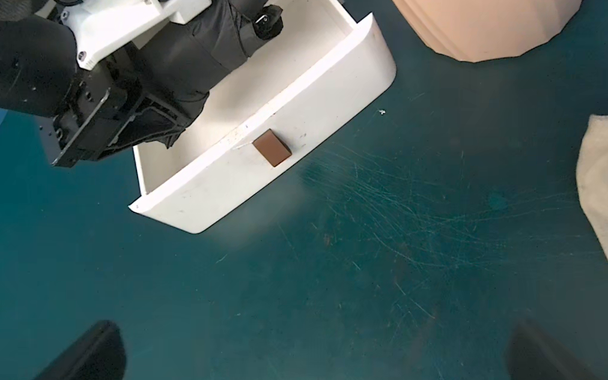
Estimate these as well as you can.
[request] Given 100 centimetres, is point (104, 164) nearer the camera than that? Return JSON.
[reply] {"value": true}
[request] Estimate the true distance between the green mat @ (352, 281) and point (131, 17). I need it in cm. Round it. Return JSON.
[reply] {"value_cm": 25}
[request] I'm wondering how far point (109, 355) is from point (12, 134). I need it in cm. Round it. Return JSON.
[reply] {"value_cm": 76}
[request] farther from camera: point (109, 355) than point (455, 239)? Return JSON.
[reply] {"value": false}
